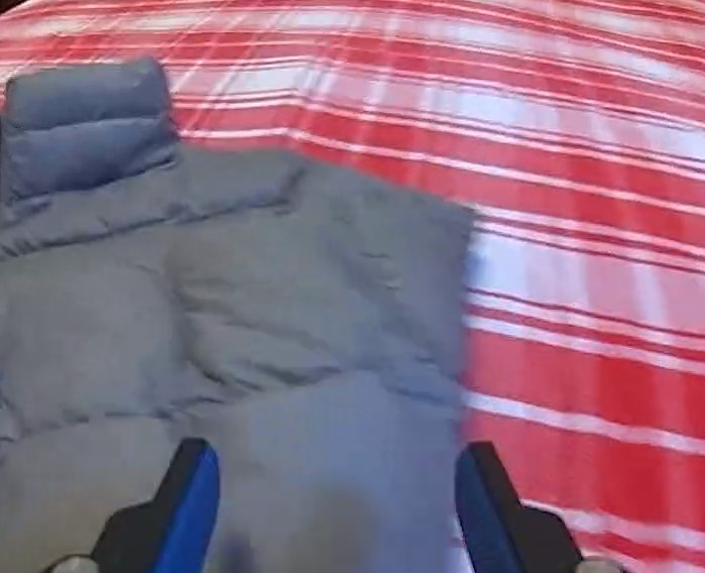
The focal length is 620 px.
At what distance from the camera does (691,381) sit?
22.7 cm

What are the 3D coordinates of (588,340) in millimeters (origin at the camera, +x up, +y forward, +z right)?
(-22, 247, 99)

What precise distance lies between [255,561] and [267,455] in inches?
1.25

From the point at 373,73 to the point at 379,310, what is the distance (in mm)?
305

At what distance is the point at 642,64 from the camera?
493 mm

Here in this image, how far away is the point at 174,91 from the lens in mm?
446

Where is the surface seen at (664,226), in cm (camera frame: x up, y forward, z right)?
(3.3, 30.5, 16.8)

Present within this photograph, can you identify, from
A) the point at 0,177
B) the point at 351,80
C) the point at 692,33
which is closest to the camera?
the point at 0,177

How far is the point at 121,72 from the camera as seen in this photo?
0.315 meters

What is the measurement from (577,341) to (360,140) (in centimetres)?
18.9

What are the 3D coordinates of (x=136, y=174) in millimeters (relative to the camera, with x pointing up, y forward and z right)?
(61, 318, -116)

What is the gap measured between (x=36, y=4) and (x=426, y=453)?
856 mm

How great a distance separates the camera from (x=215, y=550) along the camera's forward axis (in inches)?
5.84

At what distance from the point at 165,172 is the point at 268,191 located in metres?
0.061

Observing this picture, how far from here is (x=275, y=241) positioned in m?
0.229

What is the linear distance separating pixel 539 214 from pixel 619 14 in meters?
0.463

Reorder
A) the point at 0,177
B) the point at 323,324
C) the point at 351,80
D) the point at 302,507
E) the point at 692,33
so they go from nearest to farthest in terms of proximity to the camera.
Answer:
1. the point at 302,507
2. the point at 323,324
3. the point at 0,177
4. the point at 351,80
5. the point at 692,33

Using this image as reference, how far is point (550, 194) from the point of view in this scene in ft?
1.078

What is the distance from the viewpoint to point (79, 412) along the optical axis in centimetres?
18.2

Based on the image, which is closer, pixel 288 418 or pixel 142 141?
pixel 288 418

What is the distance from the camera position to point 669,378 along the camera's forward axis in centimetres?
22.9

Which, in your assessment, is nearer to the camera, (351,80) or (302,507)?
(302,507)

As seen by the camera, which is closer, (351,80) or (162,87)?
(162,87)
